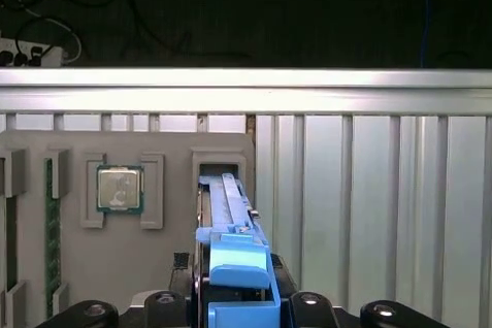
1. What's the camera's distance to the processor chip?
roughly 31.8 cm
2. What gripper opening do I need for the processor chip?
roughly 3.5 cm
